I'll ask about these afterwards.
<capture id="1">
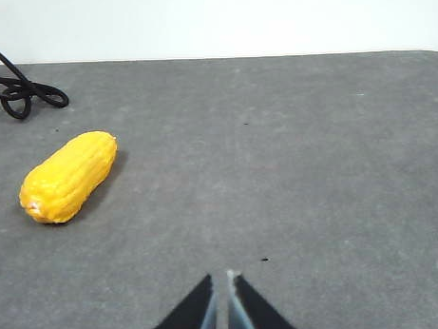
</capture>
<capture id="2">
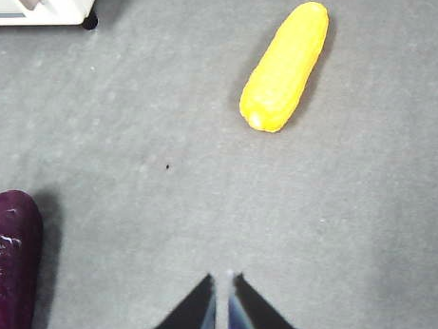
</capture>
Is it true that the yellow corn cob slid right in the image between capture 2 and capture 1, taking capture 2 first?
no
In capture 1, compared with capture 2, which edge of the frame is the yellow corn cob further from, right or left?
right
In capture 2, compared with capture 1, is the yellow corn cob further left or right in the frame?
right
